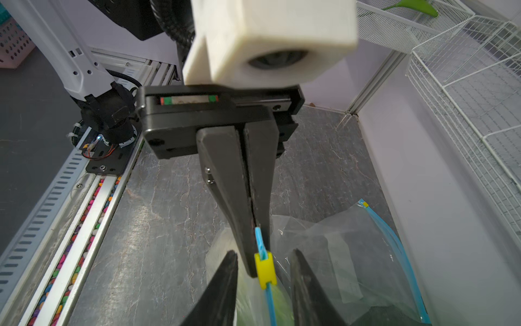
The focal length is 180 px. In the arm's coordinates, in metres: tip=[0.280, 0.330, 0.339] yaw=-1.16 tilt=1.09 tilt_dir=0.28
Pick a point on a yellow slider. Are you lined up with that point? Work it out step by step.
Yellow slider: at (265, 270)
Going straight down, the gripper lands at: (262, 263)
Gap right in the image ≈ 0.002 m
Gap up in the image ≈ -0.003 m
Image right, in the arm's axes = (cos(yaw), sin(yaw)) = (cos(-1.16), sin(-1.16)) = (0.399, -0.917)
Image up, in the arm's axes = (-sin(yaw), cos(yaw)) = (0.917, 0.399)
Move = gap right × image right + gap up × image up = 0.002 × (0.399, -0.917) + (-0.003) × (0.917, 0.399) = (-0.002, -0.003) m
New position = tip + move = (0.280, 0.330) + (-0.002, -0.003) = (0.278, 0.327) m
Length of the move = √((-0.002)² + (-0.003)²) = 0.004 m
Lined up (within 0.02 m)? 0.004 < 0.02, so yes
